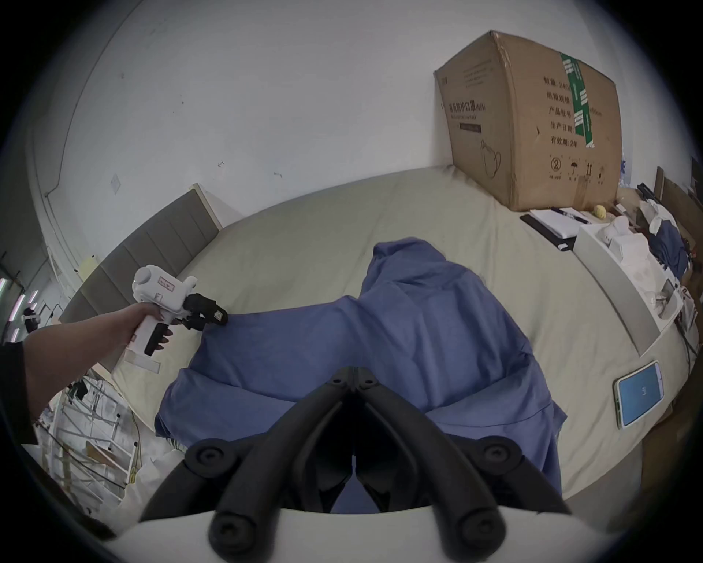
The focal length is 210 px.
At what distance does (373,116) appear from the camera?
78.7cm

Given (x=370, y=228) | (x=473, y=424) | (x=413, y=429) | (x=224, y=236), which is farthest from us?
(x=224, y=236)

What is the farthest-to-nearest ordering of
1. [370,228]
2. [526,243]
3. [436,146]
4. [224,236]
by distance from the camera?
[224,236]
[436,146]
[370,228]
[526,243]

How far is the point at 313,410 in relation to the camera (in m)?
0.07

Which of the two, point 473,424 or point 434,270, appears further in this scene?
point 434,270

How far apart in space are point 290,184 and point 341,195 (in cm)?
40.1

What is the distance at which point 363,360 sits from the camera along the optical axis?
0.26m

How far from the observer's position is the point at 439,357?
23.4cm

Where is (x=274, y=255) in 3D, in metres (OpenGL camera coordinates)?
(-0.231, 0.080, -0.600)

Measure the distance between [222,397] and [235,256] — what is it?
58.1cm

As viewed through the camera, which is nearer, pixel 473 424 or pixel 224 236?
pixel 473 424

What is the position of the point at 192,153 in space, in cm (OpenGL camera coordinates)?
(-102.2, 83.0, -90.9)

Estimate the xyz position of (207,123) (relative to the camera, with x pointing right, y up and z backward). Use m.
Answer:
(-0.843, 0.931, -0.791)

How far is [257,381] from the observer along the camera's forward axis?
0.28m

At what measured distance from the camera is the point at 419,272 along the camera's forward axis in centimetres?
33.3

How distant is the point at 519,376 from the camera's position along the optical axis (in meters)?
0.17

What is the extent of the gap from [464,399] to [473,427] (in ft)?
0.12

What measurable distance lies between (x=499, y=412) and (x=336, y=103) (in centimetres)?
118.0

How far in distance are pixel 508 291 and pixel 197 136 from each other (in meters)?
1.61

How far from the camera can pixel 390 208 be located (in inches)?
24.05

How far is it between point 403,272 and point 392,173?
2.699 feet

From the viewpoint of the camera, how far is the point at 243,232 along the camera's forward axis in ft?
3.09

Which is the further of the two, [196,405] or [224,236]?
[224,236]
